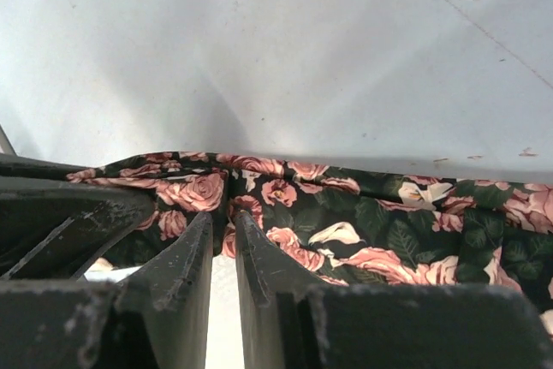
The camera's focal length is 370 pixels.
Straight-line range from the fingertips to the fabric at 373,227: 6.2 centimeters.
